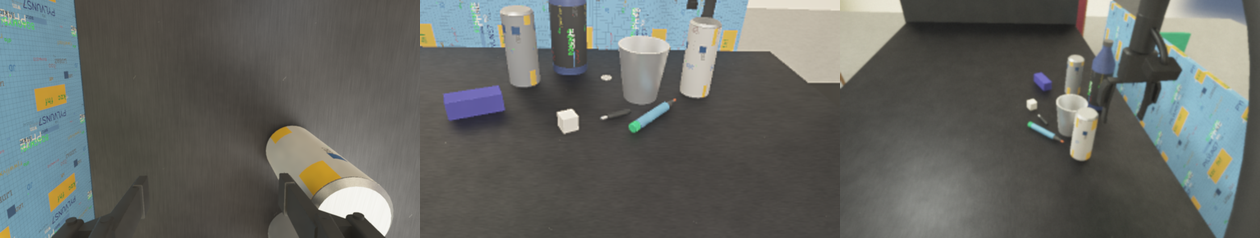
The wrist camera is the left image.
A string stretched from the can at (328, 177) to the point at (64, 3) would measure 677 mm.
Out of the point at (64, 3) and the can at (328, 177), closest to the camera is the can at (328, 177).
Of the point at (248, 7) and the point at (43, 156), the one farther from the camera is the point at (43, 156).
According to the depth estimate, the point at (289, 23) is 262 mm from the camera.
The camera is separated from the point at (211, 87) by 277 mm.
